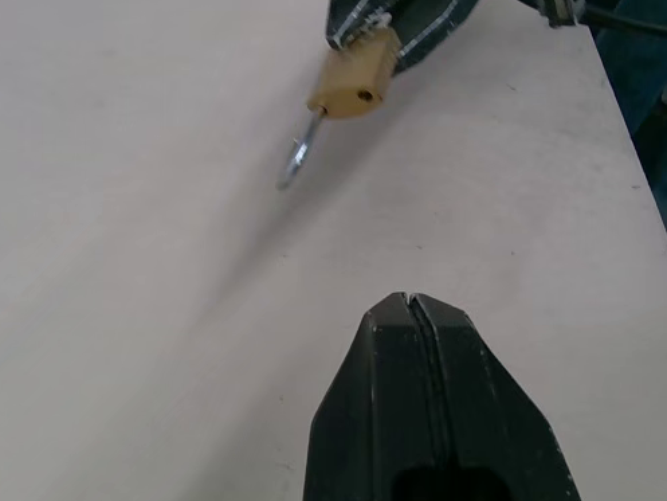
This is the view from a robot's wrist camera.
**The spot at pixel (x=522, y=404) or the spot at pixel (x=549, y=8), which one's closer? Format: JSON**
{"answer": "spot at pixel (x=522, y=404)"}

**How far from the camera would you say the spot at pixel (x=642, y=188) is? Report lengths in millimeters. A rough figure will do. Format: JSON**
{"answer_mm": 294}

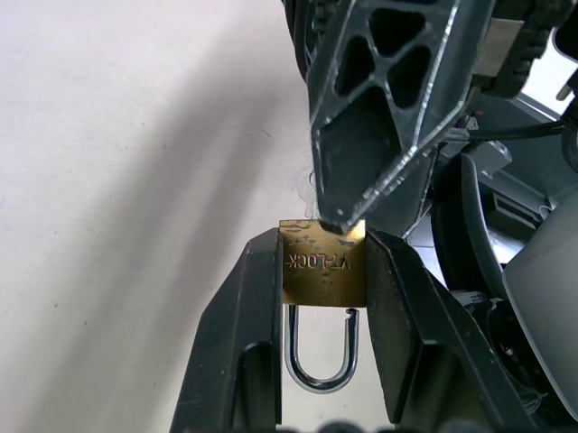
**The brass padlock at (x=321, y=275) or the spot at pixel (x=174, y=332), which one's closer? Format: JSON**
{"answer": "brass padlock at (x=321, y=275)"}

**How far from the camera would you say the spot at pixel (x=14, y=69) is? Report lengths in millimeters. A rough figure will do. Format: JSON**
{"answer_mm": 215}

